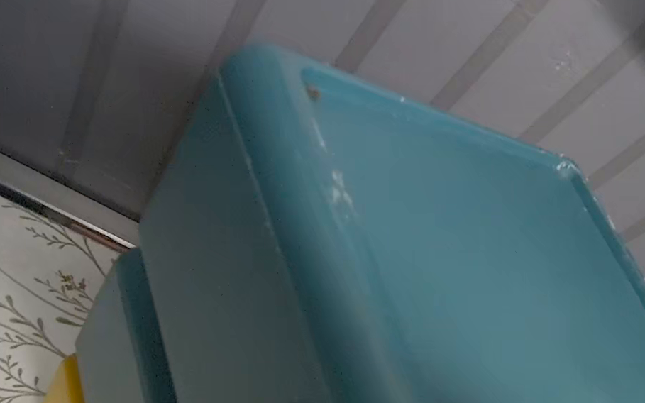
Estimate depth: the surface at <355, 289>. -> 8.1 centimeters
How far does the surface at <237, 42> lie from the point of view of this shot? -> 27.8 centimeters
The surface at <412, 252> from the surface at <580, 305>, distance? -> 7.8 centimeters
What's the depth of the surface at <580, 305> in this frame? -> 14.3 centimeters
Would the surface at <110, 181> be more than 80 centimeters from the camera in this shot? -> no
How far from the camera would you say the surface at <591, 47> is? -> 25.6 centimeters
How far back from the lens is the surface at <412, 252>? -> 10.2 centimeters
